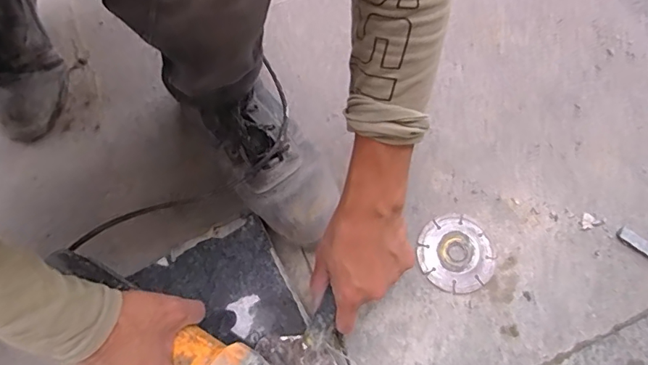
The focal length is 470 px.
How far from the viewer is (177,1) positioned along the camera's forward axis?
25.9 centimetres

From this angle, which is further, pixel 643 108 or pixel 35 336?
pixel 643 108

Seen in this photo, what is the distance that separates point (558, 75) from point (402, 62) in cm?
42.9

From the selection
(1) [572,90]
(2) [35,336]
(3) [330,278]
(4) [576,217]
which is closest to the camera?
(2) [35,336]

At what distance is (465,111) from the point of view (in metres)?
0.650

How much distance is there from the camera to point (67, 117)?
2.155ft

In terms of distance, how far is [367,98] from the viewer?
38.2 cm

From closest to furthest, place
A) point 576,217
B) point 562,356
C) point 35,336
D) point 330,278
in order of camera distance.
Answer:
point 35,336, point 330,278, point 562,356, point 576,217

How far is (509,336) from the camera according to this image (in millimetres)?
553

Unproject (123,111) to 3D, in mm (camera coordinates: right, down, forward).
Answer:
(-274, -97, 657)

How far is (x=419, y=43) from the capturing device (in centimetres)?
35.6

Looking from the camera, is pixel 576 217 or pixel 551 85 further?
pixel 551 85

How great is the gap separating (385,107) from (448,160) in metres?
0.279

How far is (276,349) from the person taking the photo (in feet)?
1.752

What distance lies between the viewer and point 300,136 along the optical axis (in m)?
0.579

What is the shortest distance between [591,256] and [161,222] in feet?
1.815

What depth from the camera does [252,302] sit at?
21.68 inches

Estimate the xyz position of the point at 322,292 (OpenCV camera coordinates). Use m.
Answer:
(-0.001, 0.113, 0.483)

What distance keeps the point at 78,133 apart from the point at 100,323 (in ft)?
1.188

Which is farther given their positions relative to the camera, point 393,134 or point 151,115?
point 151,115

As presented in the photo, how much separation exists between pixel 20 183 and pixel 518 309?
65.9 centimetres

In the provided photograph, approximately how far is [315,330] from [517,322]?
0.258 metres

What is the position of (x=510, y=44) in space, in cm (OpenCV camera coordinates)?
(28.1, -20.7, 69.0)
